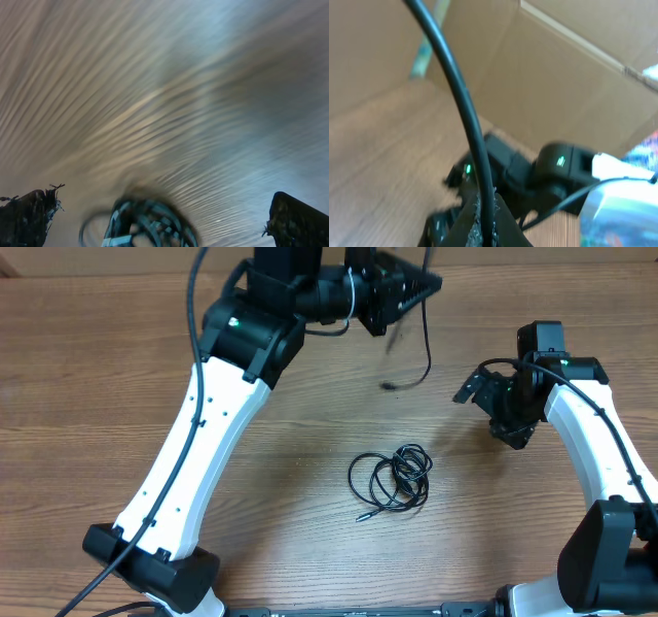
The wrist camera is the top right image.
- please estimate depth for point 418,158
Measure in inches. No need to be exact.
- 25 inches
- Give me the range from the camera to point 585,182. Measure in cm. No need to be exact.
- 24 centimetres
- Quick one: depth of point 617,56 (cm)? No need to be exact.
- 67 centimetres
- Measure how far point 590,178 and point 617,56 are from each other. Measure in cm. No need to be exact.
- 56 centimetres
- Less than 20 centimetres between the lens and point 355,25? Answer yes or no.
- no
